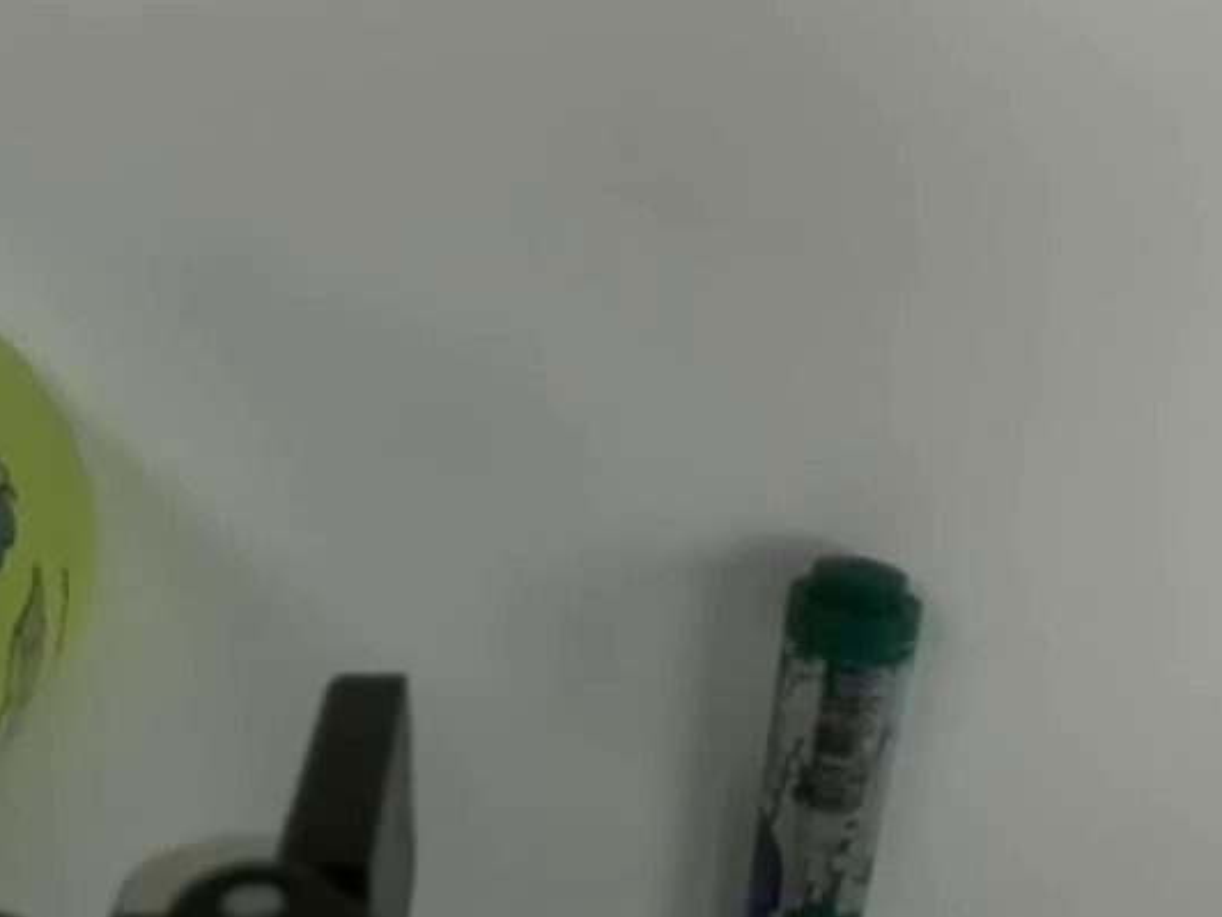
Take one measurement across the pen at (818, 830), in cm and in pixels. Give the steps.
Actual size ≈ 1.9 cm
Opposite edges: (757, 819), (879, 841)
Size in the image = √((879 - 757)² + (841 - 819)²) = 124 px
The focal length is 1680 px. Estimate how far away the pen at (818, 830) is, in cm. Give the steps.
Depth = focal length · actual size / size in the image = 1680 · 1.9 / 124 = 25.7 cm
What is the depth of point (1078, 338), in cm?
25.4
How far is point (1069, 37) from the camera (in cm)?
24.2
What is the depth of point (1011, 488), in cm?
26.0
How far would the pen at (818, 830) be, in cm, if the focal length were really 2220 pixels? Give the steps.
Depth = focal length · actual size / size in the image = 2220 · 1.9 / 124 = 34.0 cm
